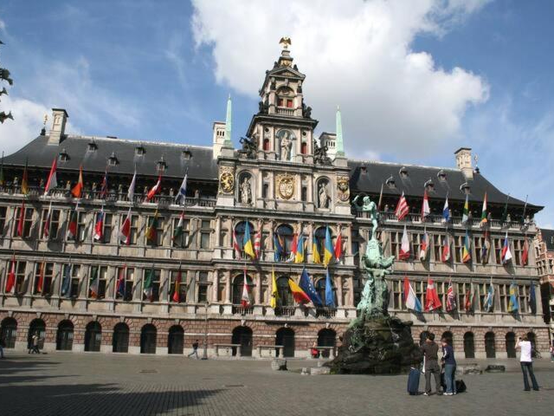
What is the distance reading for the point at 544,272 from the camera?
61.5m

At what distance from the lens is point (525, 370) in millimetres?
16282

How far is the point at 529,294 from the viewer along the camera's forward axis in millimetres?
49708

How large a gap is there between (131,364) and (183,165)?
2278 cm

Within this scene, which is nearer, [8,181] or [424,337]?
[424,337]

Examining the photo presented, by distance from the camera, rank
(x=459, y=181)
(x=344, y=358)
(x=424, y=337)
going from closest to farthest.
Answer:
1. (x=424, y=337)
2. (x=344, y=358)
3. (x=459, y=181)

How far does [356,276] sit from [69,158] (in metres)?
27.6

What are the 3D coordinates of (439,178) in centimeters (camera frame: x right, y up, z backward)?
(1679, 310, -5379)

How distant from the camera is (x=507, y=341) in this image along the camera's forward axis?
157ft

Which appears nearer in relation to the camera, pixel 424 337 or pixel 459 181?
pixel 424 337

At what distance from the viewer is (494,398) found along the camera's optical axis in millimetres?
14799

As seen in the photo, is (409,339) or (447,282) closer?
(409,339)

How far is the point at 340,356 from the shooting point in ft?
81.6

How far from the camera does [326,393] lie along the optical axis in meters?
15.7

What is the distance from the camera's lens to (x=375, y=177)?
2043 inches

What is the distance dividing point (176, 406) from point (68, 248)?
106 ft

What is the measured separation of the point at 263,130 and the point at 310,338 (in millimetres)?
18812

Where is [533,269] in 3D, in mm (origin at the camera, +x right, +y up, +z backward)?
(24659, -5863, -50160)

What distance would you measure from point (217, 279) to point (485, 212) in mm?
25114

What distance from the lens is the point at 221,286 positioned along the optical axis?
140 ft

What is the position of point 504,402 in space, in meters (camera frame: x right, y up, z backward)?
(6.06, -5.18, -13.91)

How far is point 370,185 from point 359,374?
29261 millimetres

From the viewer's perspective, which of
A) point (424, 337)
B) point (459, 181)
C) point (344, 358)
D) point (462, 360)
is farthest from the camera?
point (459, 181)
